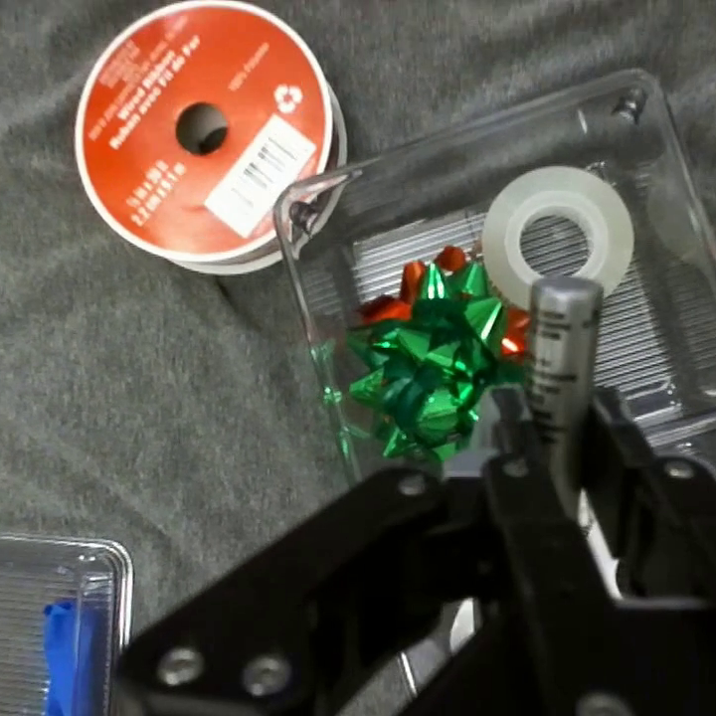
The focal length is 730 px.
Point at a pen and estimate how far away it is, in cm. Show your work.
Location: (565, 333)
Edges: (526, 389), (589, 395)
Span in pixels = √((589 − 526)² + (395 − 389)²) = 63 px
Physical span ≈ 1.3 cm
Depth = focal length × physical span / span in pixels = 730 × 1.3 / 63 = 15.1 cm
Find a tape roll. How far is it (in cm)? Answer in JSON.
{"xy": [618, 224], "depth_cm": 26.5}
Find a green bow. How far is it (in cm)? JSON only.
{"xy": [438, 363], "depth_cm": 23.9}
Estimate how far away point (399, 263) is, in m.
0.290
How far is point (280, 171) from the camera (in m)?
0.273
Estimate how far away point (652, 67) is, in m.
0.276
